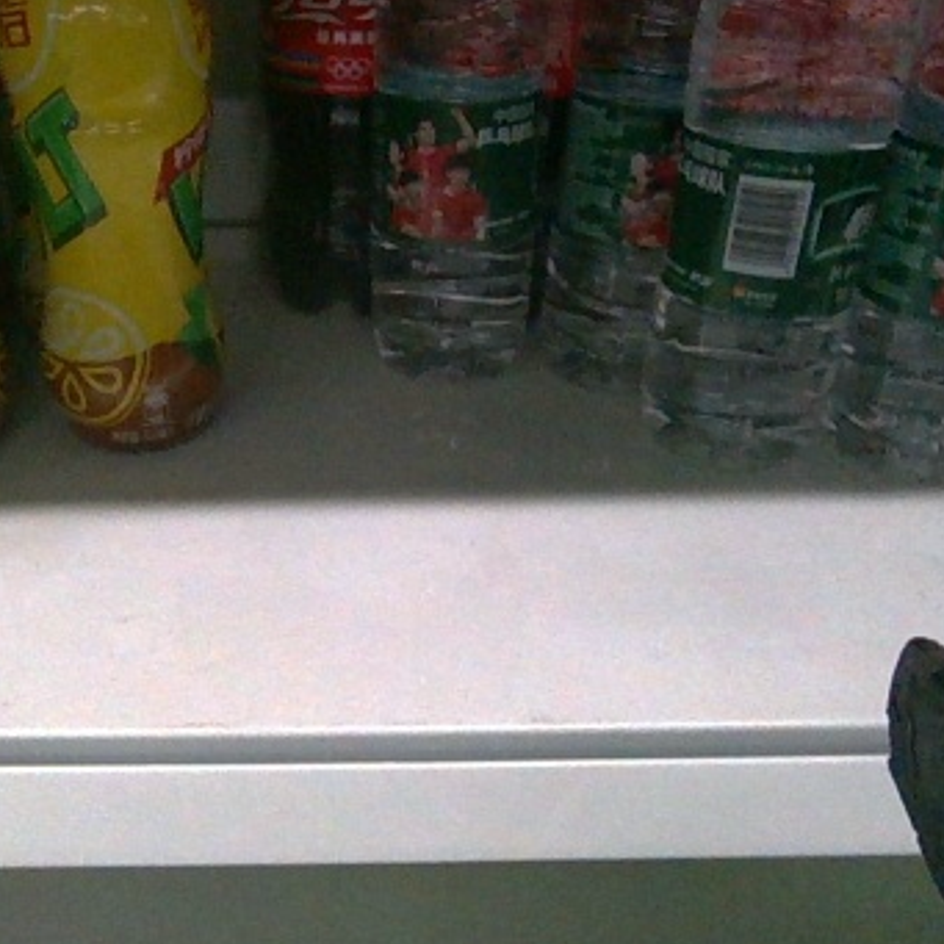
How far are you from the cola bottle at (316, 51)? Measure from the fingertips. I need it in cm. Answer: approx. 39.9 centimeters
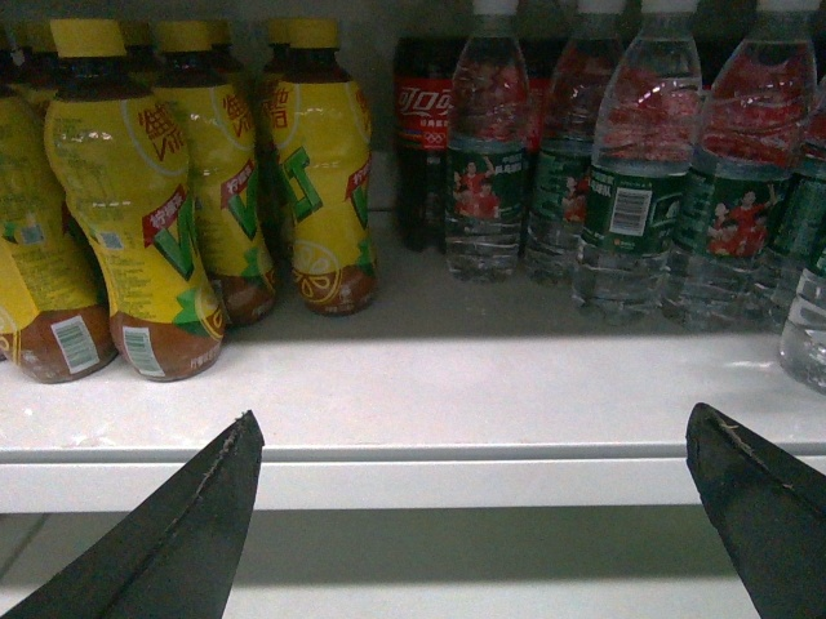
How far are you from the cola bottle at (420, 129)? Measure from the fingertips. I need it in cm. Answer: approx. 40.0 centimeters
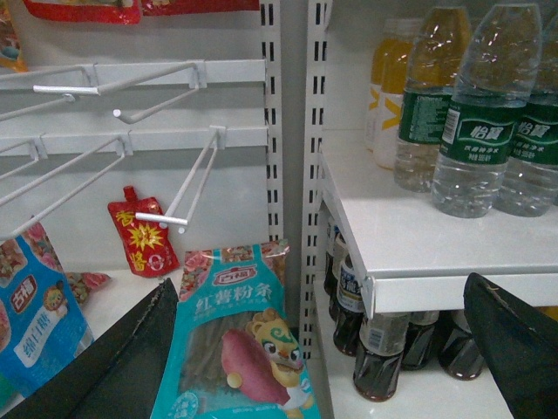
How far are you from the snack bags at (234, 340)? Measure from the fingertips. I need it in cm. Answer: approx. 40.7 centimeters
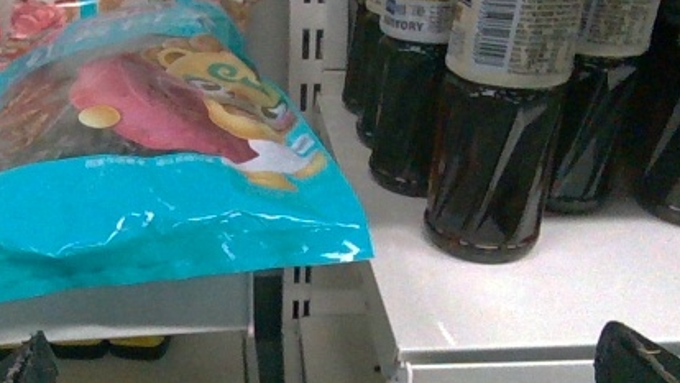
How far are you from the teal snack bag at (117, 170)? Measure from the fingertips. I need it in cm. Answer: approx. 18.0 centimeters
